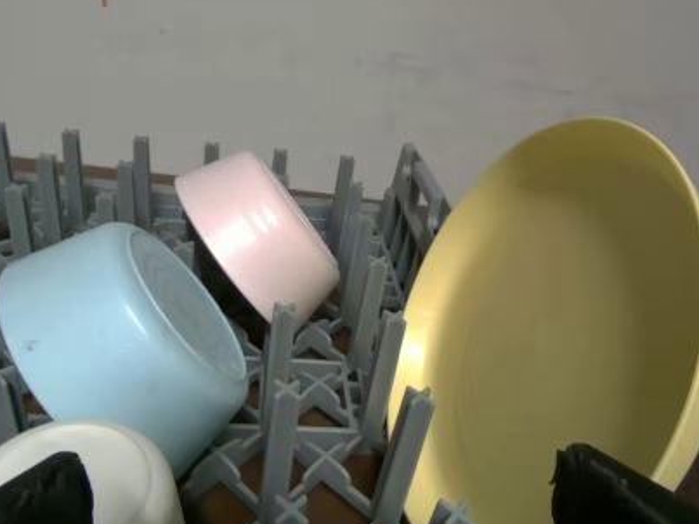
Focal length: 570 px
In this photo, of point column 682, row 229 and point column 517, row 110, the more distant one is point column 517, row 110.
